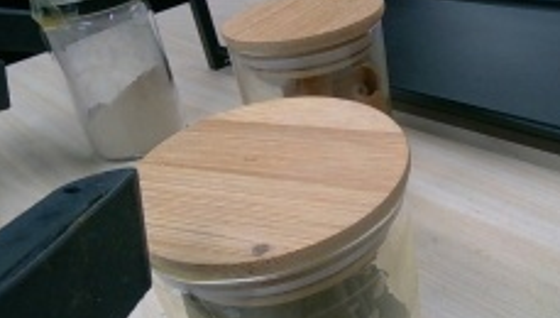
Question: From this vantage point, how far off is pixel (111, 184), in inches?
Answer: 3.3 inches.

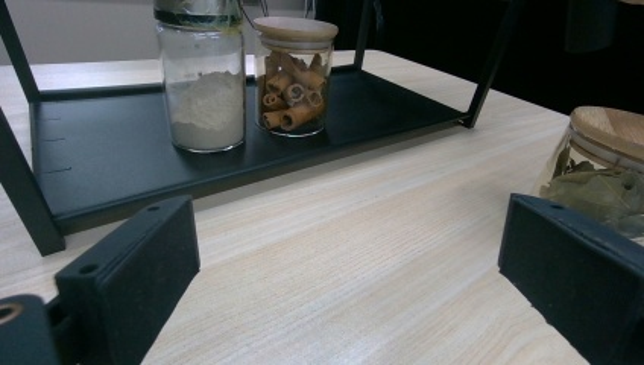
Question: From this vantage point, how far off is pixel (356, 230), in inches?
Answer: 8.5 inches.

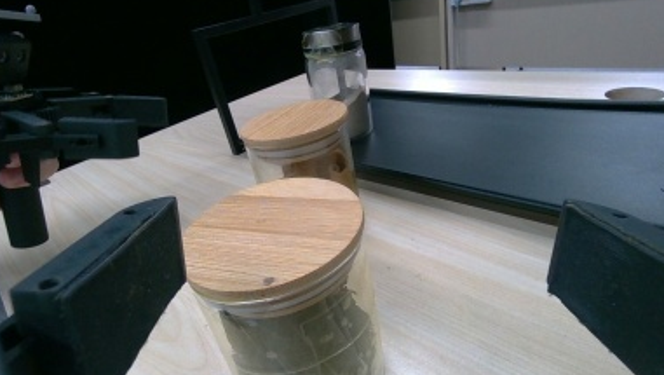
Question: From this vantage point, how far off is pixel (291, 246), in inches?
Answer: 5.6 inches.

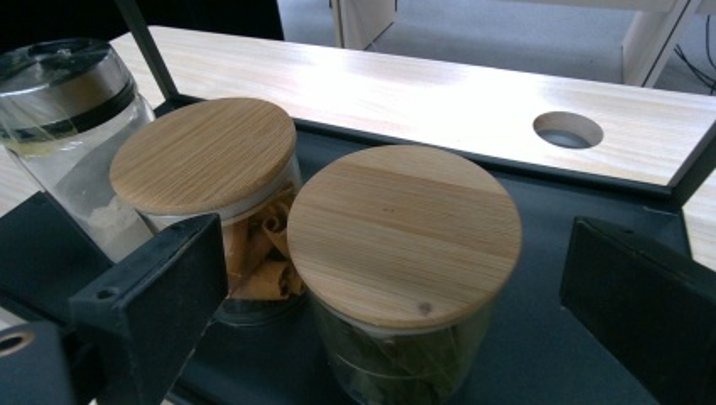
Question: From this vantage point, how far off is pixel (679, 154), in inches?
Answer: 13.4 inches.

